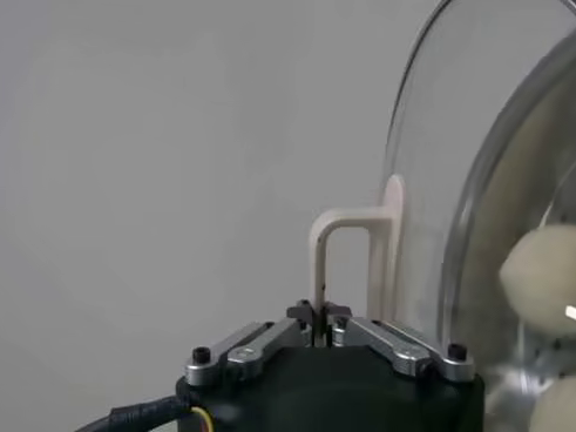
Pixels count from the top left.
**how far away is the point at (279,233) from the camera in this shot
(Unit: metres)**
0.536

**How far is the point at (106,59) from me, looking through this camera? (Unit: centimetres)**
51.4

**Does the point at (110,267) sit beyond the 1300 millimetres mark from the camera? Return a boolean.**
false

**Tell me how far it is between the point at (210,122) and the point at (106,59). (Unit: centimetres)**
16.1

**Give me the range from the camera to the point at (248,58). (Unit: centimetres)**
49.9

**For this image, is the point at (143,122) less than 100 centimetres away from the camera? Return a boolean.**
true

